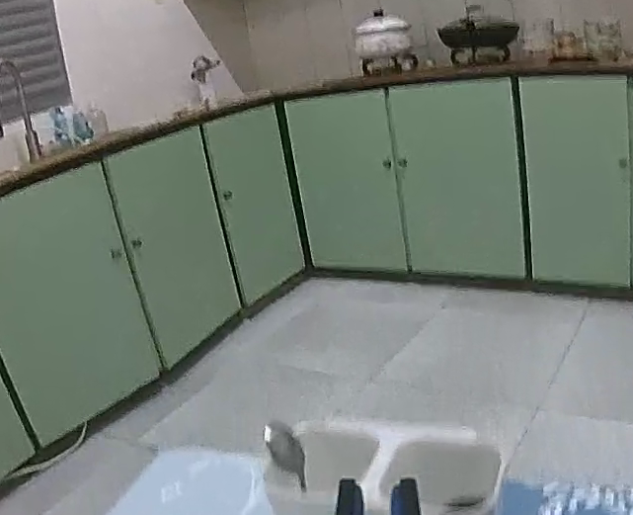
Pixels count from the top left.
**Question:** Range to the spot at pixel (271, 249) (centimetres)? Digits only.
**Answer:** 233.8

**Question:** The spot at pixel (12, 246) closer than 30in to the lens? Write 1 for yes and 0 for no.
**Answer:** 0

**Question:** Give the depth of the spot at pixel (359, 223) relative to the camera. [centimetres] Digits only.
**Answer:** 234.3

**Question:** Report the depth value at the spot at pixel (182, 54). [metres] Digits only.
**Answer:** 2.602

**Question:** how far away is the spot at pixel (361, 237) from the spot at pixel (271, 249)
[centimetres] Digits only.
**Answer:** 35.4

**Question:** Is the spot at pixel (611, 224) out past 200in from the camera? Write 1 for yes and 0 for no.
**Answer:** 0

